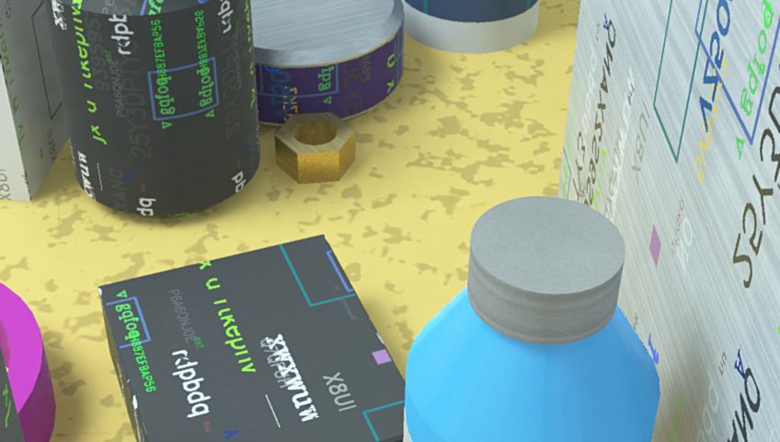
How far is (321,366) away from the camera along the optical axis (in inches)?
13.31

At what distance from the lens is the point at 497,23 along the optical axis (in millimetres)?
518

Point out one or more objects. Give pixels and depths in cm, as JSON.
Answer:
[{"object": "can", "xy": [326, 56], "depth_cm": 45.9}]

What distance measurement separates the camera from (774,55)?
0.709ft

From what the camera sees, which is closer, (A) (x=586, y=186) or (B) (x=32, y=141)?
(A) (x=586, y=186)

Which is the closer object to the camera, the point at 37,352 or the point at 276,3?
the point at 37,352

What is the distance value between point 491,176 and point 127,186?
5.19 inches

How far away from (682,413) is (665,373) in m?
0.016

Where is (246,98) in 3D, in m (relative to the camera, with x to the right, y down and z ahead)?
(-0.049, -0.042, 0.423)

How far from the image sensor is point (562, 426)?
241 millimetres

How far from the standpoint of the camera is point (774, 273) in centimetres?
21.9

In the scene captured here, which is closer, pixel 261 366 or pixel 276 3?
pixel 261 366

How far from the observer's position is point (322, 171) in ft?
1.472

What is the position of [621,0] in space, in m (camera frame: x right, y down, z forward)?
(0.061, -0.058, 0.325)

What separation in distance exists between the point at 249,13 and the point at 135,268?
0.306 ft

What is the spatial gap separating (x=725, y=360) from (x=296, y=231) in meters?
0.209

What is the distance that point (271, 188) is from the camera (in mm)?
449

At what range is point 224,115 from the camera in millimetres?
414
